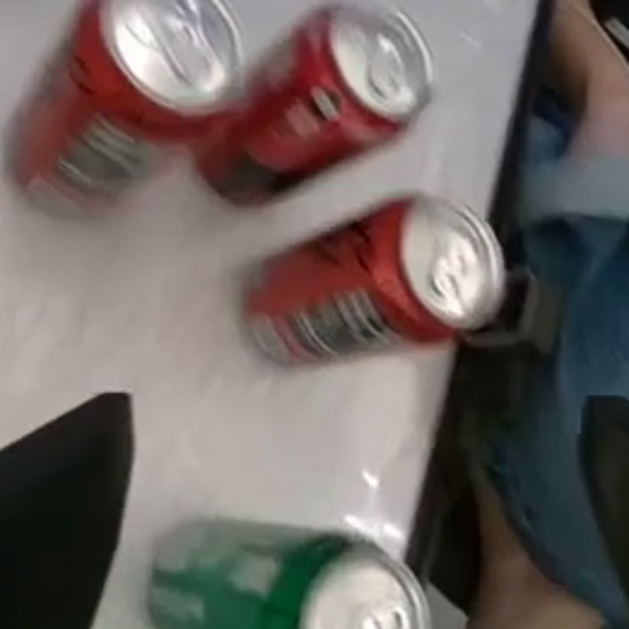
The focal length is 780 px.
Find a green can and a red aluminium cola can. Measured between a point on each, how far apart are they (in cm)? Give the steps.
Green can: at (287, 606), depth ≈ 26.6 cm
Red aluminium cola can: at (126, 100), depth ≈ 26.4 cm
Offset across the image ≈ 18.1 cm
Depth offset = 26.6 − 26.4 = 0.2 cm
Total distance = √(offset across the image² + depth offset²) = √(18.1² + 0.2²) = 18.1 cm
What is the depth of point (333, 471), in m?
0.421
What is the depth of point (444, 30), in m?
0.528
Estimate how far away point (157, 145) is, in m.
0.281
